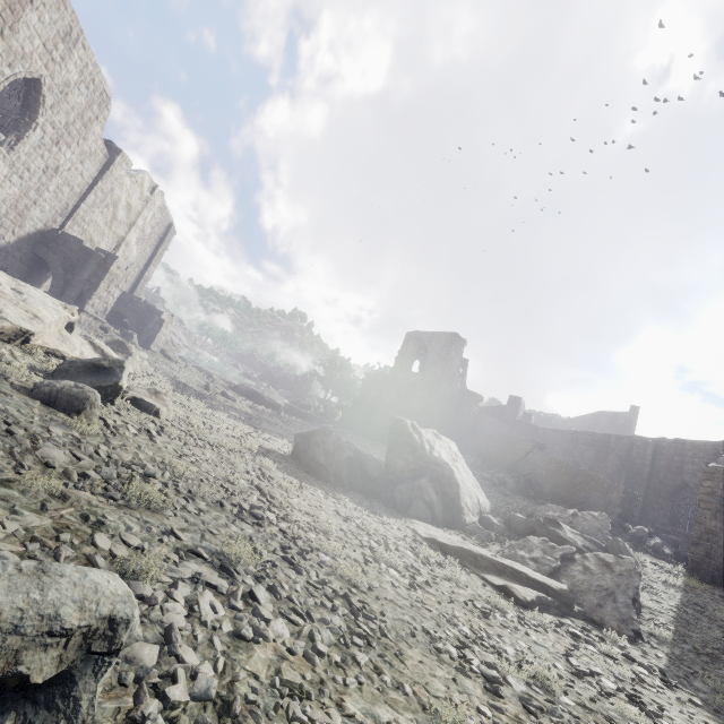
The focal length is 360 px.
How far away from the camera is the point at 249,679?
2.15m

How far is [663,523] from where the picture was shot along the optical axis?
23125 millimetres

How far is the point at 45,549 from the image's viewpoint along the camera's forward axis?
7.57 ft

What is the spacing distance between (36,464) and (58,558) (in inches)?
61.2

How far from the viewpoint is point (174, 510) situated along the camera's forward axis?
13.0 ft

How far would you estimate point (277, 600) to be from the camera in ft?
10.7

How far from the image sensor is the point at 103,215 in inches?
811

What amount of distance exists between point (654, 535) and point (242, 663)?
19.0 meters

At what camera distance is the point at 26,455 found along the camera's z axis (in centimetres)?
340

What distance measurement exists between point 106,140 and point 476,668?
25.8m

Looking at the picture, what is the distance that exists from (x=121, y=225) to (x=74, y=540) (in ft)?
84.0

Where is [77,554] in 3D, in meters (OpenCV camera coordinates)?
(-1.92, 1.30, 2.45)

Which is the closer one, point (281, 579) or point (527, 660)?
point (281, 579)

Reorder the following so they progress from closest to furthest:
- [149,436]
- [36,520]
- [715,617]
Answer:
[36,520]
[149,436]
[715,617]

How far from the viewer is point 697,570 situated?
39.2 ft

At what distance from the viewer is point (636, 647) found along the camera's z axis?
23.6ft

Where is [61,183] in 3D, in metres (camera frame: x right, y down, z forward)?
(-14.01, -8.31, 16.89)

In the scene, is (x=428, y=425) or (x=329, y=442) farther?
(x=428, y=425)

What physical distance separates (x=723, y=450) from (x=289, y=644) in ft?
59.7

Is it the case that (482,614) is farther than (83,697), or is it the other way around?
(482,614)

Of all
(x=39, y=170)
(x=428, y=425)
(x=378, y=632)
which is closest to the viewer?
(x=378, y=632)

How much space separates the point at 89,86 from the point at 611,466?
38.6 m

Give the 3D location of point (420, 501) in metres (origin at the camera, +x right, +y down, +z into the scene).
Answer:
(2.07, 4.96, 12.84)
